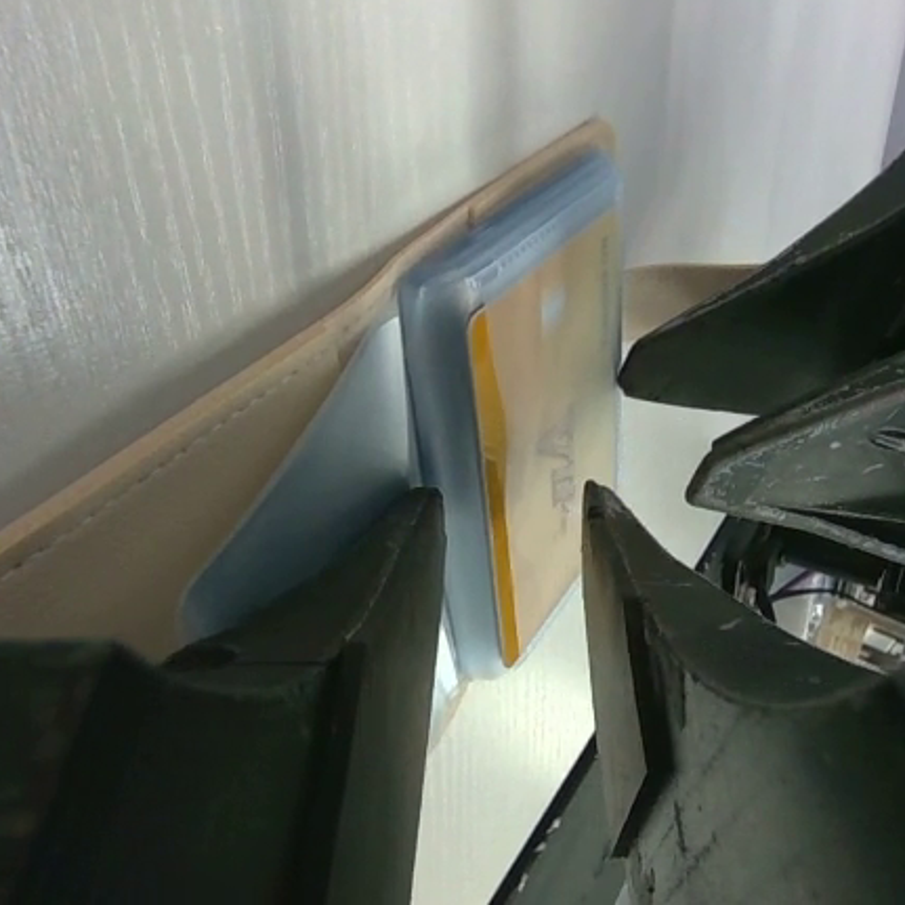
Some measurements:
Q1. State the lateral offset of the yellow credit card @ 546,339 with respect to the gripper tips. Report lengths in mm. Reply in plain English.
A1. About 7 millimeters to the right.

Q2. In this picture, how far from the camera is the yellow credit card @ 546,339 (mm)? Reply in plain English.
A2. Depth: 157 millimeters.

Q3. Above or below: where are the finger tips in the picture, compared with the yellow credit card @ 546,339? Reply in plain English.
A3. The finger tips appear below the yellow credit card @ 546,339 in the picture.

